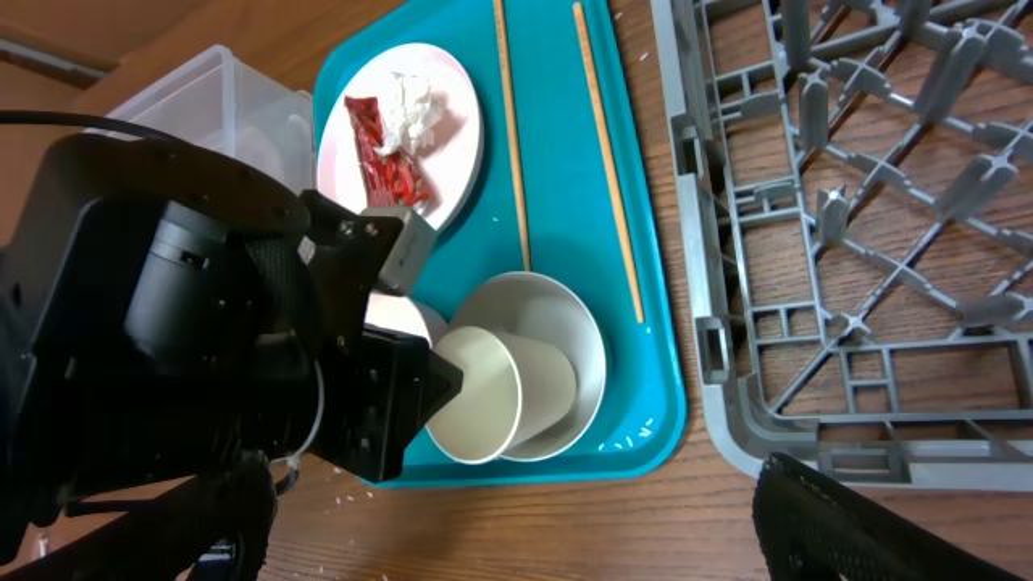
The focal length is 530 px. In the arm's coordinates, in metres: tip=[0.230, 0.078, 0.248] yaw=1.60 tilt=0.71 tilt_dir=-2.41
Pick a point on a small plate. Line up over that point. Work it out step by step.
Small plate: pixel (449, 160)
Going straight down, the gripper lands at: (719, 383)
Error right in the picture: about -0.204 m
Error up in the picture: about 0.171 m
Picture right, in the arm's axes = (cos(yaw), sin(yaw)) = (cos(1.60), sin(1.60)) = (-0.029, 1.000)
Picture up, in the arm's axes = (-sin(yaw), cos(yaw)) = (-1.000, -0.029)
Move = error right * picture right + error up * picture up = -0.204 * (-0.029, 1.000) + 0.171 * (-1.000, -0.029) = (-0.165, -0.209) m
New position = tip + move = (0.230, 0.078) + (-0.165, -0.209) = (0.065, -0.131) m
Length of the move = sqrt((-0.165)^2 + (-0.209)^2) = 0.266 m
Lined up to begin with (within 0.02 m)? 0.266 >= 0.02, so no
